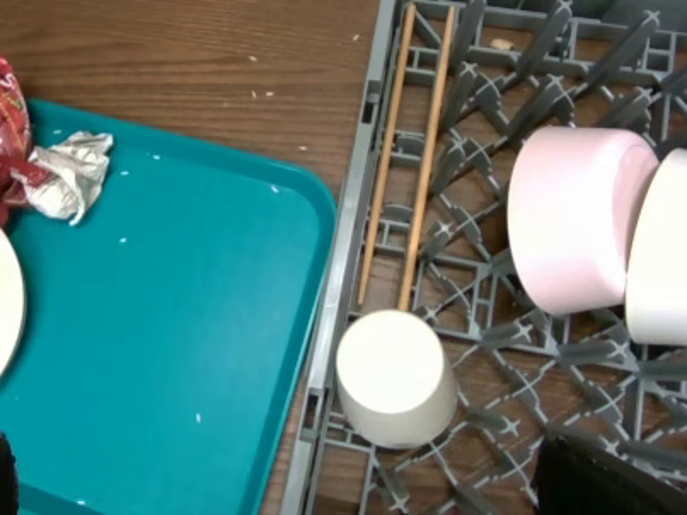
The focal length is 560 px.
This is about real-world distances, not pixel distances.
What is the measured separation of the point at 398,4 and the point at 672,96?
0.22 metres

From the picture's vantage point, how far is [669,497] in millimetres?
74

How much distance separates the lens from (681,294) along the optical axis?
31.2cm

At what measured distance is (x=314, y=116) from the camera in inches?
17.77

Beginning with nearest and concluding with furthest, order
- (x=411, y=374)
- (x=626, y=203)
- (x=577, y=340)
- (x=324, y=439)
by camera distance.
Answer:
(x=411, y=374), (x=626, y=203), (x=324, y=439), (x=577, y=340)

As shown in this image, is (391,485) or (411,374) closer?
(411,374)

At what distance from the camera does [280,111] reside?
45.2 centimetres

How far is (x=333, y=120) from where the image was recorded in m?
0.45

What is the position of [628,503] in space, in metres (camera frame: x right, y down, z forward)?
(0.037, 0.032, 0.076)

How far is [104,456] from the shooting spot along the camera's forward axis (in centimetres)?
38.9

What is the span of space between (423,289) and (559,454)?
12.75 inches

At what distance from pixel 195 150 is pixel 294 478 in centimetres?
26.0

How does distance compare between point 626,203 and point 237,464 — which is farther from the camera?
point 237,464

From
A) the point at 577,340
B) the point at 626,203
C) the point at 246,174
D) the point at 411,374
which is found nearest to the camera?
the point at 411,374

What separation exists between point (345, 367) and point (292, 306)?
122 mm

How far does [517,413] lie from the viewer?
39.9 cm

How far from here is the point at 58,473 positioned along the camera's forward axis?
15.19 inches

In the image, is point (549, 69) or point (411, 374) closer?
point (411, 374)

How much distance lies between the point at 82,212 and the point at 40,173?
0.140 feet

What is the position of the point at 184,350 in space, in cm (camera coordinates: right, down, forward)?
(-12.0, 7.0, 40.6)

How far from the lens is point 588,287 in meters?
0.33

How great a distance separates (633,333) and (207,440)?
0.937 ft

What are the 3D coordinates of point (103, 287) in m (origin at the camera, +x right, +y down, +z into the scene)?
(-0.188, 0.023, 0.413)
